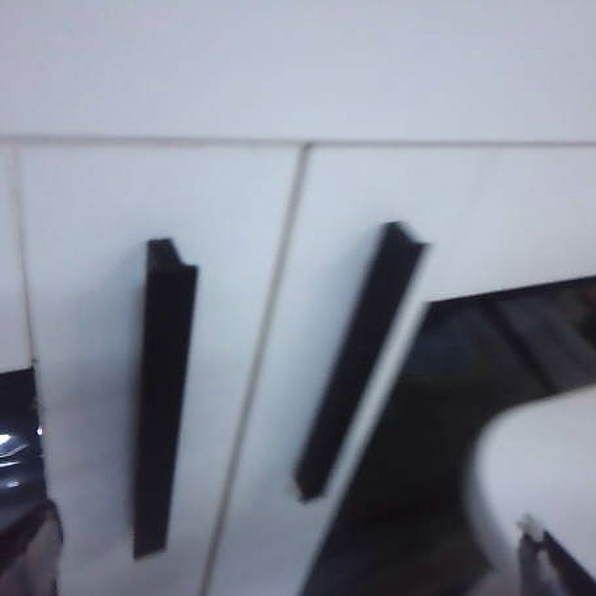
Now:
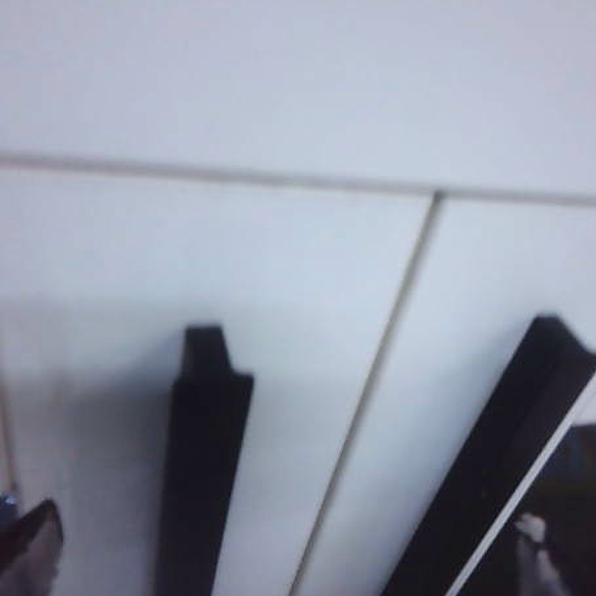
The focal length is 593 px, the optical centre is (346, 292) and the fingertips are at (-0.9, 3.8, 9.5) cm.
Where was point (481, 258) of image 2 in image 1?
[342, 185]
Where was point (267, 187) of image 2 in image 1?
[193, 147]
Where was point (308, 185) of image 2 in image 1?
[220, 143]
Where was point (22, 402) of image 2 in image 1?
[41, 299]
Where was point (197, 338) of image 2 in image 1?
[156, 246]
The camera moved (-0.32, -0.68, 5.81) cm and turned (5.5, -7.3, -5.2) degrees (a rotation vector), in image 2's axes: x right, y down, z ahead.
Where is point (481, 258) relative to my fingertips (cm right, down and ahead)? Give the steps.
Match in image 1: (342, 185)
Lens distortion: small
With the camera's turn undone = (342, 185) rotated by (-5.5, 7.3, 5.2) degrees = (425, 246)
Shift in x = 425 - 481 = -56 px
Pixels from centre = 425 - 346 = 79 px
Depth = (focal length × move right - pixels from centre × move ahead) / shift = (593 × (-0.32) - 79 × 5.81) / (-56) = (-189.76 - 458.99) / (-56) = -648.75 / (-56) = 11.6 cm
Right of the camera = (x - centre x) × depth / focal length = (481 - 346) × 11.6 / 593 = 2.6 cm
Down from the camera = (y - centre y) × depth / focal length = (258 - 292) × 11.6 / 593 = -0.7 cm
From the fingertips = (right, down, depth) - fingertips = (2.6, -0.7, 11.6) - (-0.9, 3.8, 9.5) = (3.5, -4.5, 2.1) cm
Between the fingers? no
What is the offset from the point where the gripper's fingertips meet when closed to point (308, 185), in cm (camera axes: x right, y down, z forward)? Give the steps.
Match in image 1: (220, 143)
Lens distortion: small, but the shift is too small to rely on once the turn is undone
Depth ≈ 9.1 cm
Right of the camera = (x - centre x) × depth / focal length = (308 - 346) × 9.1 / 593 = -0.6 cm
Down from the camera = (y - centre y) × depth / focal length = (185 - 292) × 9.1 / 593 = -1.6 cm
From the fingertips = (right, down, depth) - fingertips = (-0.6, -1.6, 9.1) - (-0.9, 3.8, 9.5) = (0.3, -5.4, -0.4) cm
Between the fingers? no
